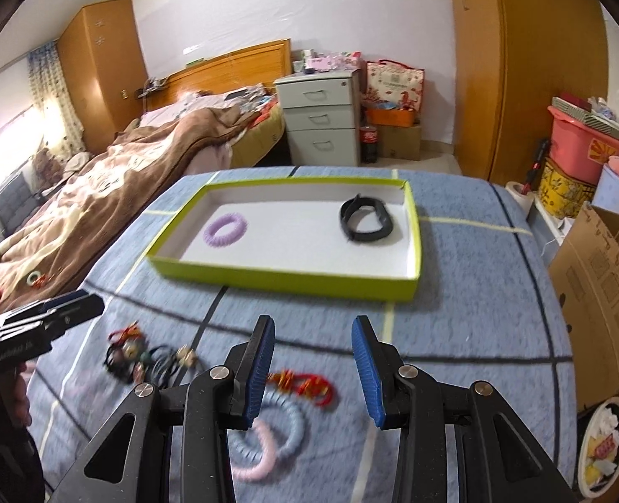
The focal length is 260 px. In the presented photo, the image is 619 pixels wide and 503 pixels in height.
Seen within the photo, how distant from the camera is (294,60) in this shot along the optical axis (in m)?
1.363

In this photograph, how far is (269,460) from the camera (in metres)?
0.114

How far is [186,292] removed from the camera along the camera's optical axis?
24.0cm

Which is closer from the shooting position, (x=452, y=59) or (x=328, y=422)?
(x=328, y=422)

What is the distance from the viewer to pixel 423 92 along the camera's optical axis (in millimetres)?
1289

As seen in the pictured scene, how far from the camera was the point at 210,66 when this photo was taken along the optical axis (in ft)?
4.691

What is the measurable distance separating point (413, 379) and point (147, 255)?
27.9 cm

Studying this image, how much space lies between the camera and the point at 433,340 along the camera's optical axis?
6.72 inches

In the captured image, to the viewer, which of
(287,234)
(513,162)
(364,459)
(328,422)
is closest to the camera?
(364,459)

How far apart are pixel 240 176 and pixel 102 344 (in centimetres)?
32.8

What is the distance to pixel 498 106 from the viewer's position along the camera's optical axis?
62.2cm

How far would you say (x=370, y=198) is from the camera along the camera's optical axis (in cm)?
28.1

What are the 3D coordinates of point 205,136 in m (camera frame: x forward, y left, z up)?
(0.808, 0.374, 0.416)

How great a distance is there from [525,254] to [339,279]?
214 mm

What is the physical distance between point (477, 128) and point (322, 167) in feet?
3.215

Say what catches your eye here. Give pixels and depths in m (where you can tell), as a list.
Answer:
- red-gold bracelet (307, 386)
- black wristband (366, 220): 0.281 m
- pink bin (581, 145)
- lime-green tray (288, 278): 0.206 m
- purple coil hair tie (225, 230)

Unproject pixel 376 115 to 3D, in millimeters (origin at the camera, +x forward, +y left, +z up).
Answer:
(1309, -384, 788)

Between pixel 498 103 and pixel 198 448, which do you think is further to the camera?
pixel 498 103
